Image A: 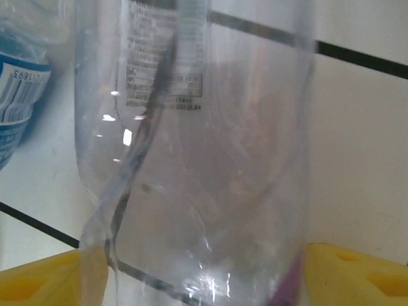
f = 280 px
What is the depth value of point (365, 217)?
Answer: 9.2 centimetres
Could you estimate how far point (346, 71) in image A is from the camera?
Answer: 9.0 centimetres
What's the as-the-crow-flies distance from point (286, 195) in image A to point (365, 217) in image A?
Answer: 2.6 centimetres
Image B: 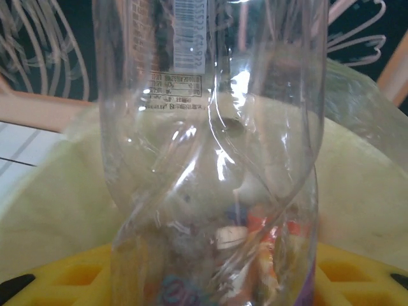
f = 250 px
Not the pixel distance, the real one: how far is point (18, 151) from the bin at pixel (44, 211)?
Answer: 52.0 centimetres
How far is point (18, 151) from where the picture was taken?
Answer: 57.4 centimetres
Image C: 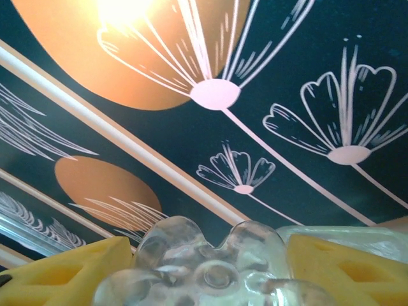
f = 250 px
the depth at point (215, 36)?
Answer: 24.3 centimetres
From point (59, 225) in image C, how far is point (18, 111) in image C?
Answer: 39.1 centimetres
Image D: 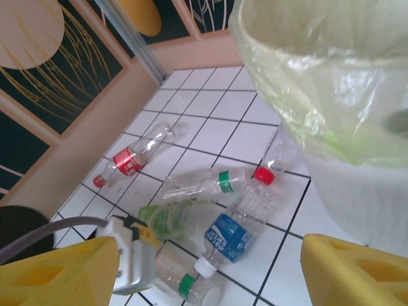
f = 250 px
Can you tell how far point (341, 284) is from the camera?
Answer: 6.7 centimetres
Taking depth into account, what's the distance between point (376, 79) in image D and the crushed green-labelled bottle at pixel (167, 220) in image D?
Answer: 37.9 centimetres
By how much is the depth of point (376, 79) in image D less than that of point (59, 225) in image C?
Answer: 56.9 centimetres
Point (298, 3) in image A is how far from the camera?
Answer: 9.1 centimetres
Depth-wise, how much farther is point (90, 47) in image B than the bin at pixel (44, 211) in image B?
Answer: 22.7 centimetres
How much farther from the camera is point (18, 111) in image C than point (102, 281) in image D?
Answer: 32.0 centimetres
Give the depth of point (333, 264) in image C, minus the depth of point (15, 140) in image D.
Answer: -60.5 centimetres
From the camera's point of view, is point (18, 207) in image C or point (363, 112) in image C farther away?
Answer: point (18, 207) in image C
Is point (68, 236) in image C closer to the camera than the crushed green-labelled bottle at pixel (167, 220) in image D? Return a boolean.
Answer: false
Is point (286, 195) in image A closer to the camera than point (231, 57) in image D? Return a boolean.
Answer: true
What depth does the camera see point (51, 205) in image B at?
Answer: 17.1 centimetres
